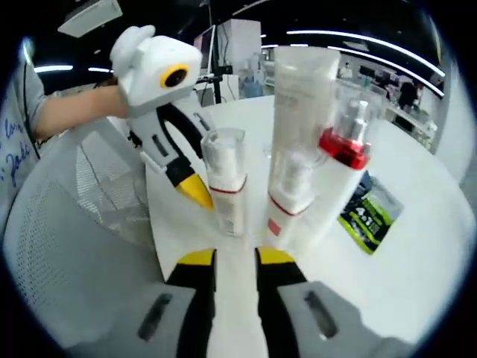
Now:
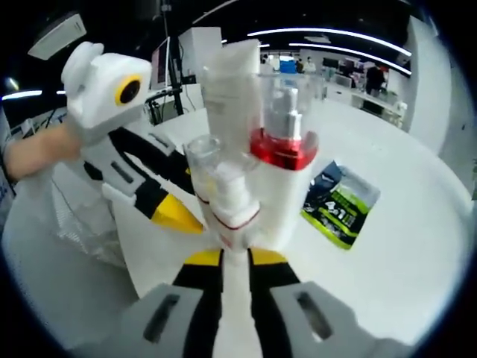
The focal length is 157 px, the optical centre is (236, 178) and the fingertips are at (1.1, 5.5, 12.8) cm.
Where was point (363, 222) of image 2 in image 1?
[386, 232]
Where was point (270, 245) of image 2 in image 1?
[310, 238]
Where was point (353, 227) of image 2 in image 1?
[377, 235]
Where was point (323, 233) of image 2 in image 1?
[351, 236]
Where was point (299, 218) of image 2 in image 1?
[335, 218]
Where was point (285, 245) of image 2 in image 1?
[320, 240]
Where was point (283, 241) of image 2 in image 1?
[320, 236]
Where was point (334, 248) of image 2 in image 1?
[359, 251]
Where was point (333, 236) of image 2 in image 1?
[360, 239]
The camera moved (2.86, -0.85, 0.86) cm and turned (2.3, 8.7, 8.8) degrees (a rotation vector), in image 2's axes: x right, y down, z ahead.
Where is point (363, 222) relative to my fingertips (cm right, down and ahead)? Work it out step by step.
Match in image 1: (386, 232)
Lens distortion: too large to triangulate
Depth ≈ 16.1 cm
Right of the camera ≈ 17.8 cm
Down from the camera ≈ 6.3 cm
From the fingertips = (right, down, depth) - fingertips = (17.8, 6.3, 16.1) - (1.1, 5.5, 12.8) = (16.7, 0.8, 3.3) cm
Between the fingers? no
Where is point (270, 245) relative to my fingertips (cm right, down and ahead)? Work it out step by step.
Match in image 1: (310, 238)
Lens distortion: too large to triangulate
Depth ≈ 13.4 cm
Right of the camera ≈ 3.2 cm
Down from the camera ≈ 6.3 cm
From the fingertips = (right, down, depth) - fingertips = (3.2, 6.3, 13.4) - (1.1, 5.5, 12.8) = (2.1, 0.8, 0.6) cm
Between the fingers? maybe
